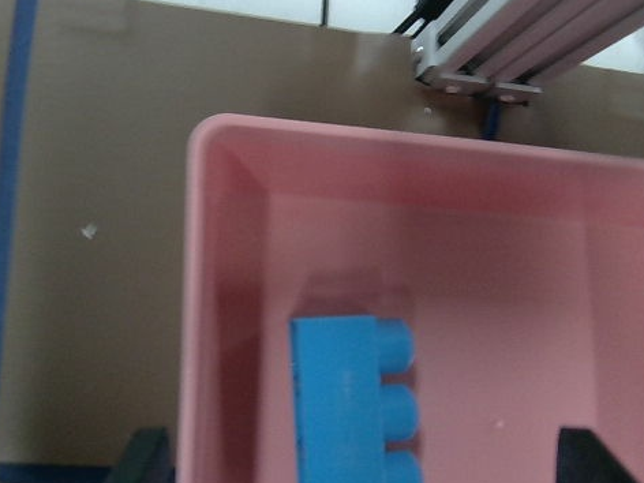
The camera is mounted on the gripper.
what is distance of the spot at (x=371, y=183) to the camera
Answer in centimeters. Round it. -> Looks like 30 centimeters.
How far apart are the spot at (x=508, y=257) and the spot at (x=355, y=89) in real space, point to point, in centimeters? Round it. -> About 13 centimeters apart.
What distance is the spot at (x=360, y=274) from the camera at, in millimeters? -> Somewhere near 334 millimeters.
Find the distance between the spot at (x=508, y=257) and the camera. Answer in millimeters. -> 352 millimeters.
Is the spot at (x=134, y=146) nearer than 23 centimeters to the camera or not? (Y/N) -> N.
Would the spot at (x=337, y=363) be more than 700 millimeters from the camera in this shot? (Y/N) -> N.
